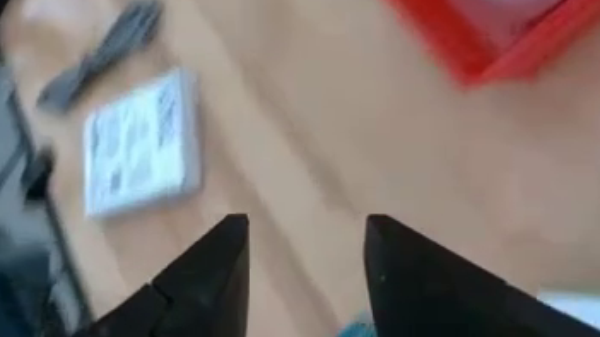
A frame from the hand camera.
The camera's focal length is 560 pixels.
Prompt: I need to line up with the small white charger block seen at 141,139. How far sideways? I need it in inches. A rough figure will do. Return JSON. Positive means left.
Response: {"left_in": 4}

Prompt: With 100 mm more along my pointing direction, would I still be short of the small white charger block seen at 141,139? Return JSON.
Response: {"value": true}

